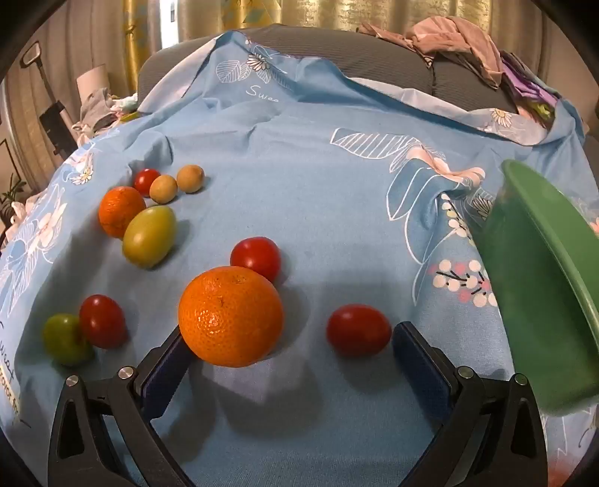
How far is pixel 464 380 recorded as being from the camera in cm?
5.6

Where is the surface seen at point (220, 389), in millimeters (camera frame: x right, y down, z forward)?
(-37, 63, 92)

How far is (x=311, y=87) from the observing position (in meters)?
0.376

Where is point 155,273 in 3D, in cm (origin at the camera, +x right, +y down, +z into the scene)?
(-9.6, 1.1, 13.4)

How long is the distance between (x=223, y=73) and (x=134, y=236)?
1.487ft

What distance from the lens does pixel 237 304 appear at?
0.272ft

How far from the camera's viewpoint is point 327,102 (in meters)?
0.401

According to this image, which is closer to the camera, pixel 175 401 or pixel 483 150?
pixel 175 401

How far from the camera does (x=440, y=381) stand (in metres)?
0.060

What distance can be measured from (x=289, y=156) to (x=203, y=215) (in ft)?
0.335

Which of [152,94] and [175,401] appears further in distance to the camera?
[152,94]

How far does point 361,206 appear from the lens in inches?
7.04

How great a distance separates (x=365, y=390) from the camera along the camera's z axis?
9.2 cm

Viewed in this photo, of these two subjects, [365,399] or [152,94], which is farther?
[152,94]

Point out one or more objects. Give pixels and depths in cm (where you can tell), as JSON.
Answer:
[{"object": "yellow-green fruit", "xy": [149, 236], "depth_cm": 12.4}, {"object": "green bowl", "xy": [543, 269]}]

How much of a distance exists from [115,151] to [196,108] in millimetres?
181

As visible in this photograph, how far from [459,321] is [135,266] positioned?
20.4 centimetres

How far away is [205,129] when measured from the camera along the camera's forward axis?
0.703 ft
